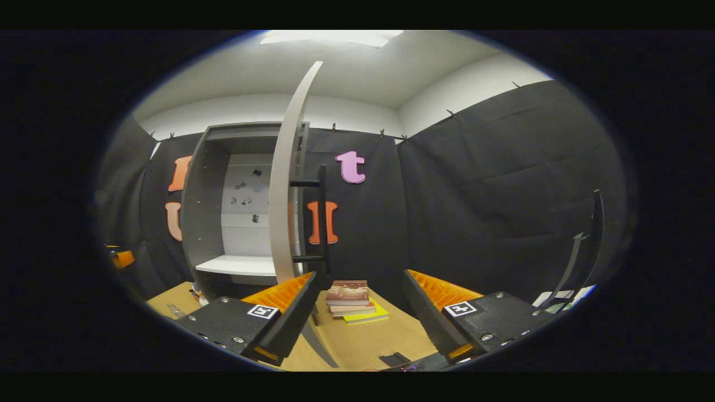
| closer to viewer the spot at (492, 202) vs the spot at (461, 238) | The spot at (492, 202) |
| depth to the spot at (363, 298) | 71.0 cm |
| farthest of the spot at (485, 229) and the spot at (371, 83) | The spot at (371, 83) |
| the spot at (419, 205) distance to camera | 109.7 cm |
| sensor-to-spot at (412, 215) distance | 114.0 cm |
